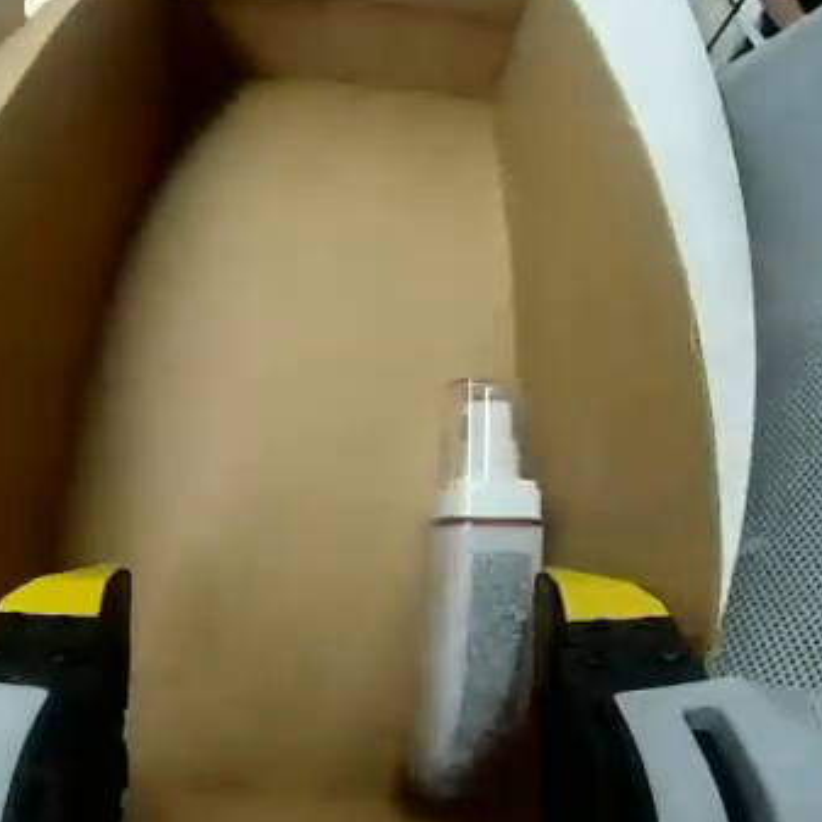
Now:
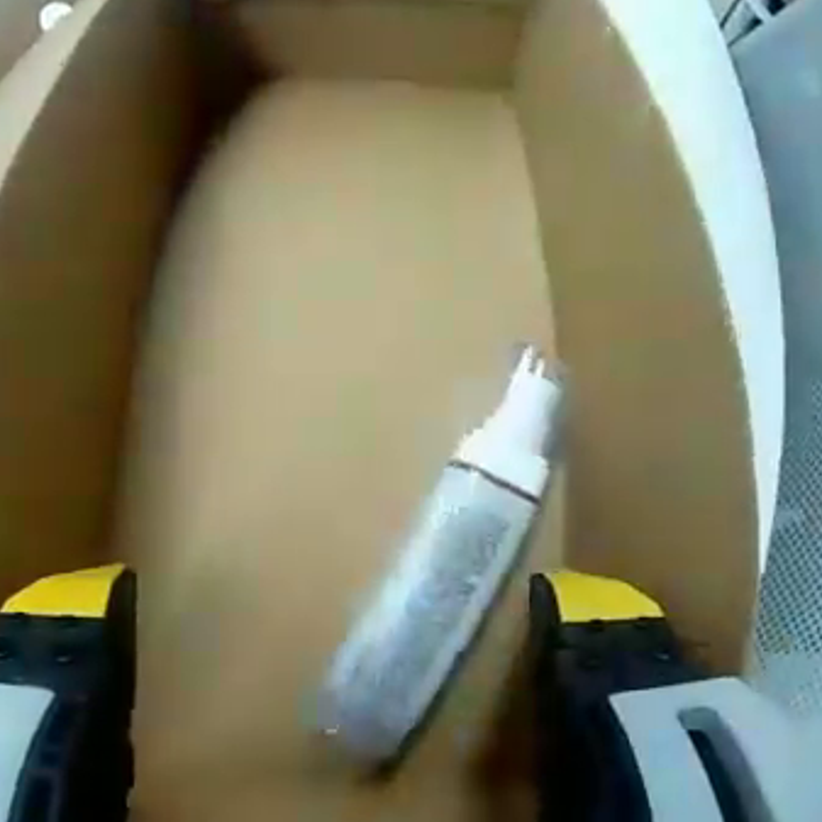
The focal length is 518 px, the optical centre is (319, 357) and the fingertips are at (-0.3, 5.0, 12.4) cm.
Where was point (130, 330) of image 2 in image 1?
[94, 326]
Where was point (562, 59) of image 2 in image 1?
[546, 75]
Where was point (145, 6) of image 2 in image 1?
out of view
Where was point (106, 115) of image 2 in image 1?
[79, 107]
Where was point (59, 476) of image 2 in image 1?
[18, 470]
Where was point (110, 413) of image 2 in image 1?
[71, 408]
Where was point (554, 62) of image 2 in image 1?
[539, 77]
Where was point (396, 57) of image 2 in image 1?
[379, 64]
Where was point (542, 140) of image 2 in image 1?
[521, 155]
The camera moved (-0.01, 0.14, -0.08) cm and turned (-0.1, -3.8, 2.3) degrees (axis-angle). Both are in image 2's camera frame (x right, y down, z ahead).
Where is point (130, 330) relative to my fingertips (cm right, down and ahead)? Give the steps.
Match in image 1: (94, 326)
Lens distortion: small
Corrected for the turn = (94, 326) rotated by (0.1, 3.8, -2.3) degrees = (133, 334)
Shift in y = 334 - 330 = 4 px, too small to triangulate
Depth ~ 17.0 cm
Right of the camera ~ -6.5 cm
Down from the camera ~ -0.9 cm
Offset = (right, down, depth) - fingertips = (-6.5, -0.9, 17.0) - (-0.3, 5.0, 12.4) = (-6.2, -5.9, 4.6) cm
Would the fingertips close on that exact spot? no
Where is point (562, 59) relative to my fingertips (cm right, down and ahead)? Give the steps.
Match in image 1: (546, 75)
Lens distortion: too large to triangulate
Depth ~ 15.0 cm
Right of the camera ~ 8.8 cm
Down from the camera ~ -10.8 cm
Offset = (right, down, depth) - fingertips = (8.8, -10.8, 15.0) - (-0.3, 5.0, 12.4) = (9.1, -15.8, 2.6) cm
Would the fingertips close on that exact spot? no
